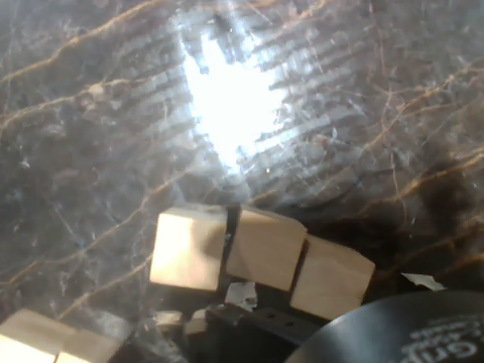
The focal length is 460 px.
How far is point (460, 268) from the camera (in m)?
0.23
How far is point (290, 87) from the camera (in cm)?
22.6
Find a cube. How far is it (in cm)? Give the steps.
Pixel: (192, 226)
Edges: (155, 240), (222, 249)
Apparent span = √((222 - 155)² + (249 - 240)²) = 68 px
Physical span ≈ 2.9 cm
Distance from the camera = focal length · physical span / apparent span = 460 · 2.9 / 68 = 19.6 cm
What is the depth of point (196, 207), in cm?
22.6
